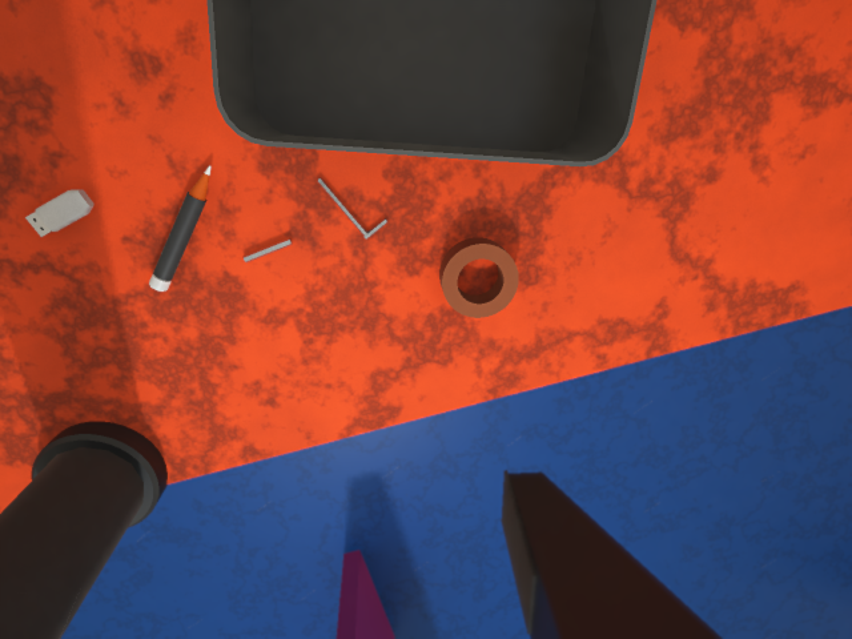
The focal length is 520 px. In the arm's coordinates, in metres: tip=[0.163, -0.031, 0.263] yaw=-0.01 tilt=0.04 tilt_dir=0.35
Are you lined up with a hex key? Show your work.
Hex key: at (349, 213)
Spot straight below the gripper: (341, 220)
Offset right in the image: about 0.006 m
Offset up in the image: about 0.005 m
Image right, in the arm's axes = (cos(yaw), sin(yaw)) = (cos(-0.01), sin(-0.01)) = (1.000, -0.010)
Image up, in the arm's axes = (-sin(yaw), cos(yaw)) = (0.010, 1.000)
Move = offset right * image right + offset up * image up = 0.006 * (1.000, -0.010) + 0.005 * (0.010, 1.000) = (0.006, 0.005) m
Goal = tip + move = (0.163, -0.031) + (0.006, 0.005) = (0.169, -0.026) m
Distance to move = sqrt(0.006^2 + 0.005^2) = 0.008 m
Lined up (within 0.02 m)? 0.008 < 0.02, so yes
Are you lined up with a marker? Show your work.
Marker: at (180, 233)
Spot straight below the gripper: (341, 220)
Offset right in the image: about -0.102 m
Offset up in the image: about -0.003 m
Image right, in the arm's axes = (cos(yaw), sin(yaw)) = (cos(-0.01), sin(-0.01)) = (1.000, -0.010)
Image up, in the arm's axes = (-sin(yaw), cos(yaw)) = (0.010, 1.000)
Move = offset right * image right + offset up * image up = -0.102 * (1.000, -0.010) + (-0.003) * (0.010, 1.000) = (-0.102, -0.002) m
Goal = tip + move = (0.163, -0.031) + (-0.102, -0.002) = (0.061, -0.033) m
Distance to move = sqrt((-0.102)^2 + (-0.002)^2) = 0.102 m
Lined up (within 0.02 m)? 0.102 >= 0.02, so no
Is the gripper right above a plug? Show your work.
Plug: at (60, 212)
Spot straight below the gripper: (341, 220)
Offset right in the image: about -0.173 m
Offset up in the image: about 0.012 m
Image right, in the arm's axes = (cos(yaw), sin(yaw)) = (cos(-0.01), sin(-0.01)) = (1.000, -0.010)
Image up, in the arm's axes = (-sin(yaw), cos(yaw)) = (0.010, 1.000)
Move = offset right * image right + offset up * image up = -0.173 * (1.000, -0.010) + 0.012 * (0.010, 1.000) = (-0.173, 0.014) m
Goal = tip + move = (0.163, -0.031) + (-0.173, 0.014) = (-0.010, -0.017) m
Distance to move = sqrt((-0.173)^2 + 0.014^2) = 0.174 m
Lined up (within 0.02 m)? 0.174 >= 0.02, so no
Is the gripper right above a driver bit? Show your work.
Driver bit: at (266, 249)
Spot straight below the gripper: (341, 220)
Offset right in the image: about -0.051 m
Offset up in the image: about -0.018 m
Image right, in the arm's axes = (cos(yaw), sin(yaw)) = (cos(-0.01), sin(-0.01)) = (1.000, -0.010)
Image up, in the arm's axes = (-sin(yaw), cos(yaw)) = (0.010, 1.000)
Move = offset right * image right + offset up * image up = -0.051 * (1.000, -0.010) + (-0.018) * (0.010, 1.000) = (-0.051, -0.017) m
Goal = tip + move = (0.163, -0.031) + (-0.051, -0.017) = (0.112, -0.048) m
Distance to move = sqrt((-0.051)^2 + (-0.017)^2) = 0.054 m
Lined up (within 0.02 m)? 0.054 >= 0.02, so no
